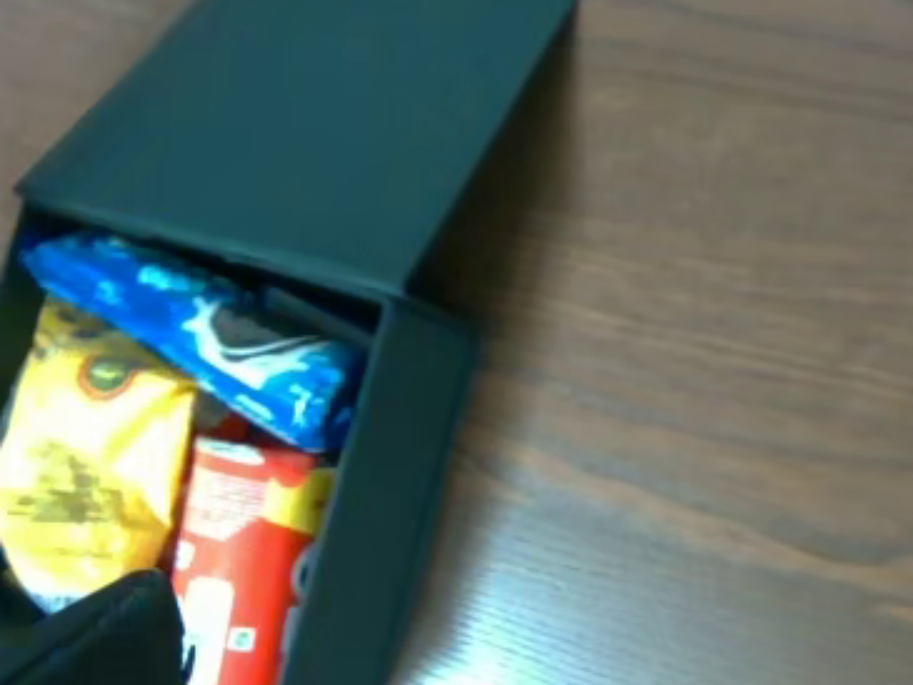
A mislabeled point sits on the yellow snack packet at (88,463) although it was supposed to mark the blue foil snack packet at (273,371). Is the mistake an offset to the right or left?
left
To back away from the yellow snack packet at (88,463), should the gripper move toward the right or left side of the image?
right
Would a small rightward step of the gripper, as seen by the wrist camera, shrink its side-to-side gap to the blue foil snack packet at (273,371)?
no
